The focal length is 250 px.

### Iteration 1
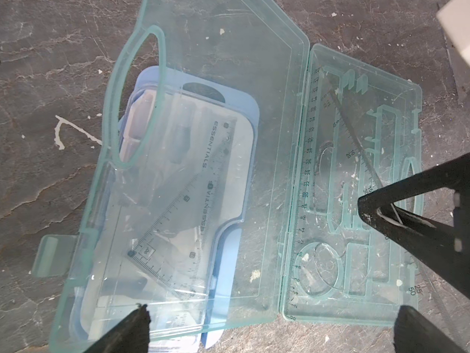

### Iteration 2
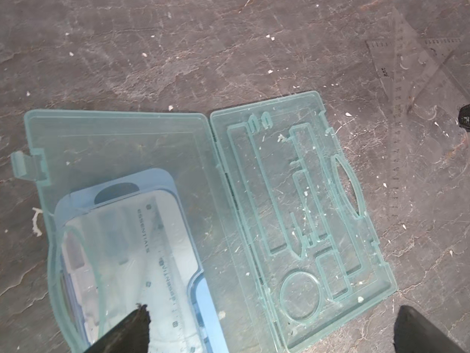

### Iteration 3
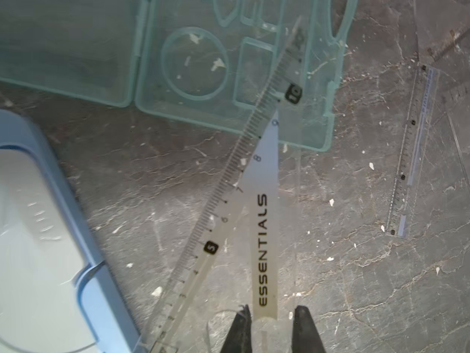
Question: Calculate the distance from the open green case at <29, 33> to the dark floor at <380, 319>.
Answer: About 0.348 meters apart.

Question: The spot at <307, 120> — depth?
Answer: Around 0.210 meters.

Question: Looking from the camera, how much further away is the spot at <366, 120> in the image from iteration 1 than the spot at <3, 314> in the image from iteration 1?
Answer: Close to 0.077 meters.

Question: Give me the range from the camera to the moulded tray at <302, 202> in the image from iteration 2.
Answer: It's roughly 0.296 meters from the lens.

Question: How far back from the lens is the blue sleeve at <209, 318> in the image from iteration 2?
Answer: I'd estimate 0.235 meters.

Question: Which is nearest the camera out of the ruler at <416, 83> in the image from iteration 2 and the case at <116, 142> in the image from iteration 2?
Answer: The case is in front.

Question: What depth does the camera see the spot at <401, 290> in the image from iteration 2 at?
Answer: About 0.280 meters.

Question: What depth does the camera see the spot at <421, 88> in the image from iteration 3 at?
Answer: Somewhere near 0.222 meters.

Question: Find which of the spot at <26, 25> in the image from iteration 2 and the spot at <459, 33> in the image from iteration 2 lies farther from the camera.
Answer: The spot at <459, 33> in the image from iteration 2 lies farther out.

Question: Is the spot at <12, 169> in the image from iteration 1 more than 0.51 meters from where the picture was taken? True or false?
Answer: False

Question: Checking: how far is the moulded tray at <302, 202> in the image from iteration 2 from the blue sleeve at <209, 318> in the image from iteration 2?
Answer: Approximately 0.154 meters.

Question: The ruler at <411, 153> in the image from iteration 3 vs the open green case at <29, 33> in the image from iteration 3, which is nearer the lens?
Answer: It's the open green case.

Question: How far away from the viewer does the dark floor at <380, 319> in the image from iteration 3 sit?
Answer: Depth: 0.220 meters.

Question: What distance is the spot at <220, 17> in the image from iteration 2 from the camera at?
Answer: About 0.352 meters from the camera.

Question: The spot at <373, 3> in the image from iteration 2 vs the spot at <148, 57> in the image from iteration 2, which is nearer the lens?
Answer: Going with the spot at <148, 57> in the image from iteration 2.

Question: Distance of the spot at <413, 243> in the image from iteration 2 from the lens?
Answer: About 0.300 meters from the camera.

